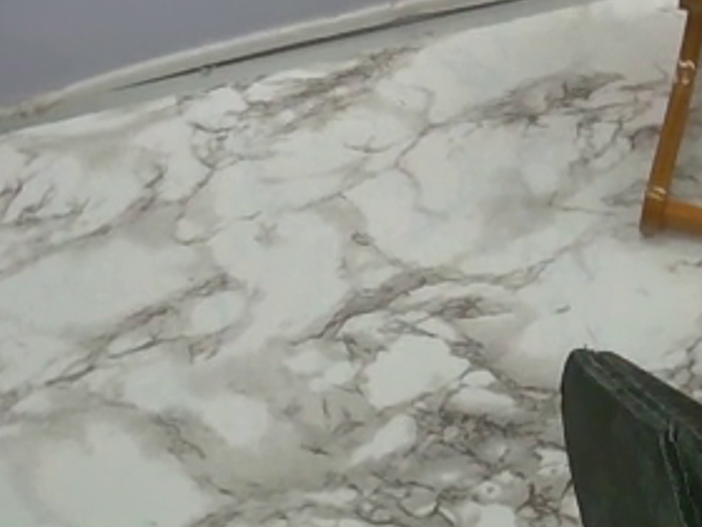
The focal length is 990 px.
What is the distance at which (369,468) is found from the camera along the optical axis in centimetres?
52.8

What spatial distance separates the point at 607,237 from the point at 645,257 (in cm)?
2.5

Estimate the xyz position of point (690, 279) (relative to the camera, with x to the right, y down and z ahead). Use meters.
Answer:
(0.191, 0.009, 0.557)

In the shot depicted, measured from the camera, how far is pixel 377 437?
537 millimetres

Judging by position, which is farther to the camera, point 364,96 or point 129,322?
point 364,96

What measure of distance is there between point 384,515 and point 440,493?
0.031 m

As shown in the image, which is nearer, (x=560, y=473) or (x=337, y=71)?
(x=560, y=473)

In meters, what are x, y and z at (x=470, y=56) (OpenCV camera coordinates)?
(0.081, -0.141, 0.674)

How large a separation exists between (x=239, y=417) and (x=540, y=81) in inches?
11.64

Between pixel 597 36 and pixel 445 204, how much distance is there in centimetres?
16.7

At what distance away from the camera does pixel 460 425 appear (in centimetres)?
53.3

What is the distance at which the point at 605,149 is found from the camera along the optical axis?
2.012ft

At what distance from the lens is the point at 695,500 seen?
0.101 m

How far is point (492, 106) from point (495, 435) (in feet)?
0.749

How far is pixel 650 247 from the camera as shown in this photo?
22.50 inches

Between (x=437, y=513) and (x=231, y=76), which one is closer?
(x=437, y=513)

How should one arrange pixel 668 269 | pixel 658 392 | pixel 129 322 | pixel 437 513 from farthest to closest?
pixel 129 322 → pixel 668 269 → pixel 437 513 → pixel 658 392

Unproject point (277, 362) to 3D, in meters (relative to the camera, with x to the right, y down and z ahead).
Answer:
(-0.043, 0.057, 0.572)

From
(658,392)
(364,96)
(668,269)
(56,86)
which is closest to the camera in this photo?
(658,392)

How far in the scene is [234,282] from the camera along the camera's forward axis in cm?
60.6

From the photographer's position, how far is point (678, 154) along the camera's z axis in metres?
0.599

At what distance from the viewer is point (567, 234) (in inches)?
23.04

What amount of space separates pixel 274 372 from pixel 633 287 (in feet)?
0.687
